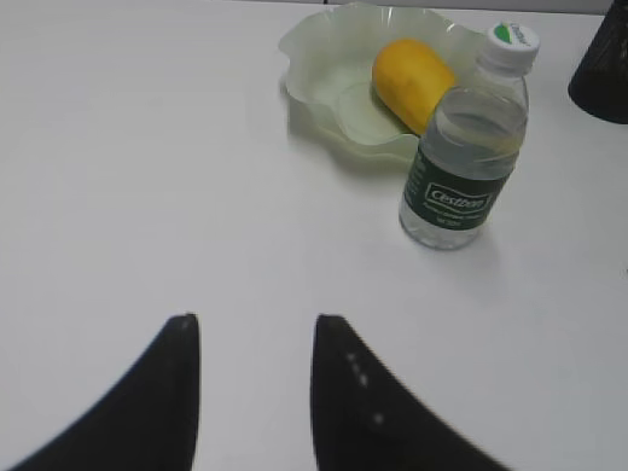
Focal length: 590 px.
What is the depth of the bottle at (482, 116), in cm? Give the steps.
Physical span ≈ 17.1 cm
Edges: (428, 246), (521, 25)
Apparent span = √((521 - 428)² + (246 - 25)²) = 240 px
Distance from the camera = focal length · physical span / apparent span = 590 · 17.1 / 240 = 42.0 cm
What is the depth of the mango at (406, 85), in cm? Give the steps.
Physical span ≈ 6.2 cm
Edges: (387, 105), (437, 55)
Apparent span = √((437 - 387)² + (105 - 55)²) = 71 px
Distance from the camera = focal length · physical span / apparent span = 590 · 6.2 / 71 = 51.5 cm
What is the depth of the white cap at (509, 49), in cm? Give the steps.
Physical span ≈ 2.9 cm
Edges: (485, 40), (534, 58)
Apparent span = √((534 - 485)² + (58 - 40)²) = 52 px
Distance from the camera = focal length · physical span / apparent span = 590 · 2.9 / 52 = 32.9 cm
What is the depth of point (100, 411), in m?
0.082
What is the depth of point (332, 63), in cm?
58.8
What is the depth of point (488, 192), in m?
0.408
